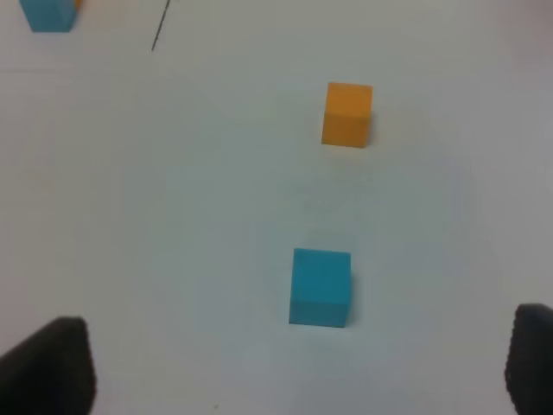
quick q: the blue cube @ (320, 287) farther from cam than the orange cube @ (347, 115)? No
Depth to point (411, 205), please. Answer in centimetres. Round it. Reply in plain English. Looking through the camera, point (411, 205) is about 45 centimetres away.
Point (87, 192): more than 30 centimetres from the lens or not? Yes
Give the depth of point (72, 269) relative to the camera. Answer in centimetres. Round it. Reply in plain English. Point (72, 269) has a depth from the camera of 41 centimetres.
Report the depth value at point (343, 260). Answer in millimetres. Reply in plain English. Point (343, 260) lies at roughly 371 millimetres from the camera.
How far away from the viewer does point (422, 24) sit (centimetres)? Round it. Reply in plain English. The camera is separated from point (422, 24) by 62 centimetres.
